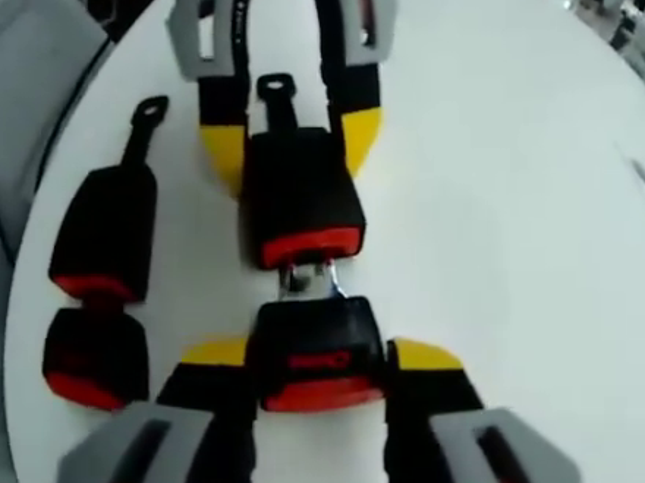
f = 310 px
Relative to the camera, point (194, 157) sits at a depth of 0.177 metres.
Measured from the camera, the closer of point (175, 220) and point (471, 387) is point (471, 387).
Comparing point (399, 160) and point (245, 18), the more distant object is point (399, 160).
The vector from point (194, 157) to point (490, 284) has a length of 0.193 metres.
From where the picture was taken, point (490, 284) is about 0.156 metres away.
The range from the camera to point (496, 404) is 0.127 metres.
